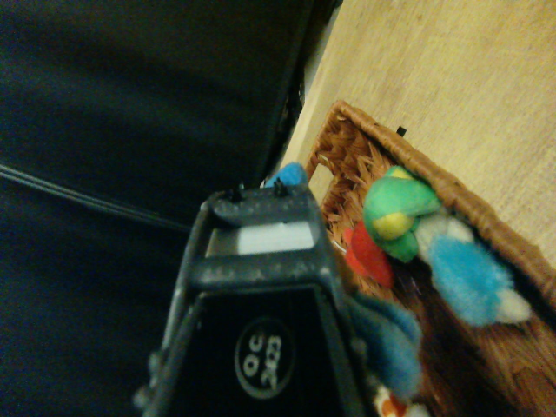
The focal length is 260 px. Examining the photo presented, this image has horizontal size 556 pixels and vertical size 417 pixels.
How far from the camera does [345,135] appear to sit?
0.952ft

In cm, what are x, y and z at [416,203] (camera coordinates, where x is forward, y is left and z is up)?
(16.3, -10.7, -1.1)

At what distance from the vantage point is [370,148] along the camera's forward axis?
0.287 metres

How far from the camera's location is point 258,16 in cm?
63.7

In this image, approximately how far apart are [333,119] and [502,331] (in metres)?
0.219

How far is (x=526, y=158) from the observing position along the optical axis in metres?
0.156

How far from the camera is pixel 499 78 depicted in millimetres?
184

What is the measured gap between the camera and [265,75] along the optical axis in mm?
691

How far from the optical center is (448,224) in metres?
0.154

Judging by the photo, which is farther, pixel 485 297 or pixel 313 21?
pixel 313 21

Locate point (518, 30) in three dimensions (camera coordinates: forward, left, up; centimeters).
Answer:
(17.4, -19.6, 11.2)

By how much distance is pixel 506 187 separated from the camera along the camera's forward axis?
16.6 cm

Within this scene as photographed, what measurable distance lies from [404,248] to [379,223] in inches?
0.92

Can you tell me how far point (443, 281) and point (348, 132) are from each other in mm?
179

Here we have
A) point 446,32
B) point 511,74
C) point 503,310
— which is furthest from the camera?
point 446,32

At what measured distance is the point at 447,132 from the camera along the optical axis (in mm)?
224

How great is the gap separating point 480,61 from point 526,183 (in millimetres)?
113

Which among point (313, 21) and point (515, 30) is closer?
point (515, 30)

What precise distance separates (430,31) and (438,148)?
139 mm

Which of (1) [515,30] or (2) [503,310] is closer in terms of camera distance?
(2) [503,310]

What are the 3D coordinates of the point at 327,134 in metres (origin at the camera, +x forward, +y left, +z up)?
(0.294, -0.090, 0.060)

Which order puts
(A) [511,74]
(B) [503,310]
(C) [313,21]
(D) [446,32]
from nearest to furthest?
(B) [503,310]
(A) [511,74]
(D) [446,32]
(C) [313,21]

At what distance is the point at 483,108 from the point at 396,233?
12.6 centimetres
